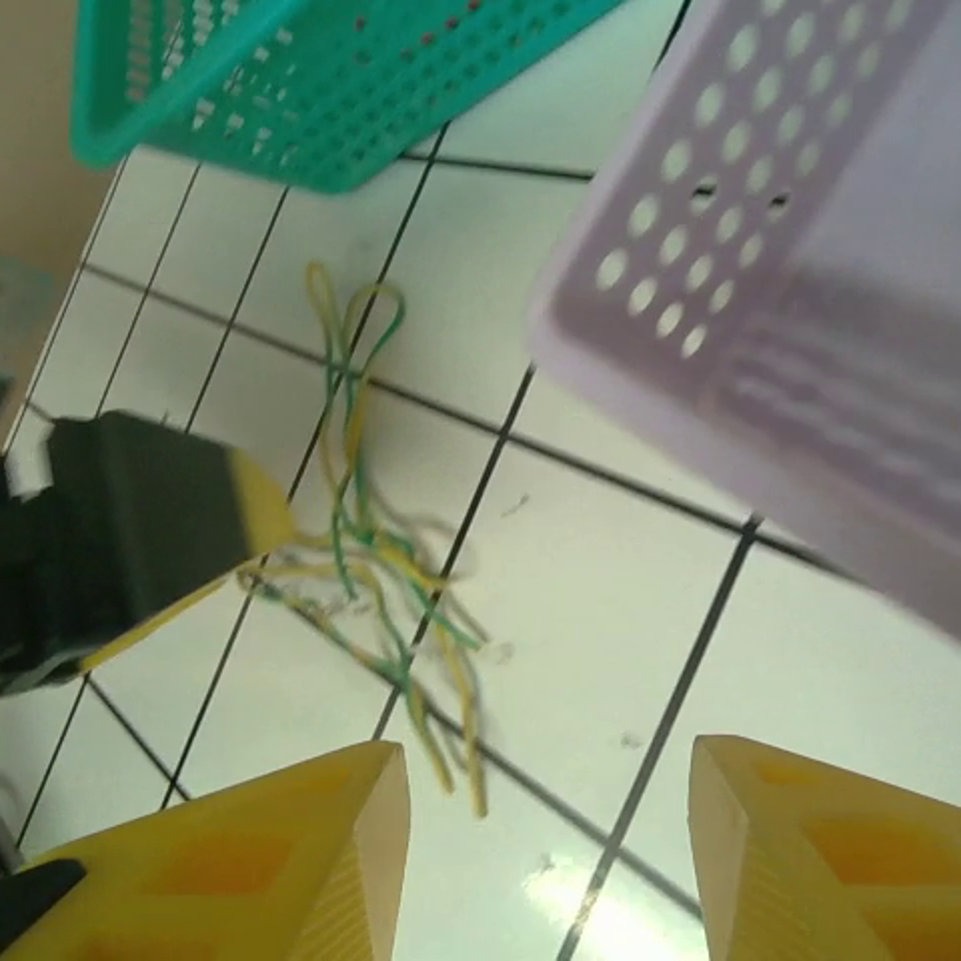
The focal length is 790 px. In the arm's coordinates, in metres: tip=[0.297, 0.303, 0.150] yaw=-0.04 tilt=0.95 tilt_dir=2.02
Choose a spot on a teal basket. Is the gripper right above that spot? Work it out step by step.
Teal basket: at (295, 91)
Where the gripper would land: (845, 765)
Gap right in the picture ≈ -0.137 m
Gap up in the picture ≈ 0.233 m
Picture right, in the arm's axes = (cos(yaw), sin(yaw)) = (cos(-0.04), sin(-0.04)) = (0.999, -0.040)
Picture up, in the arm's axes = (-sin(yaw), cos(yaw)) = (0.040, 0.999)
Move = gap right × picture right + gap up × picture up = -0.137 × (0.999, -0.040) + 0.233 × (0.040, 0.999) = (-0.128, 0.238) m
Target = tip + move = (0.297, 0.303) + (-0.128, 0.238) = (0.169, 0.541) m
Length of the move = √((-0.128)² + 0.238²) = 0.270 m
Lined up (within 0.02 m)? 0.270 ≥ 0.02, so no
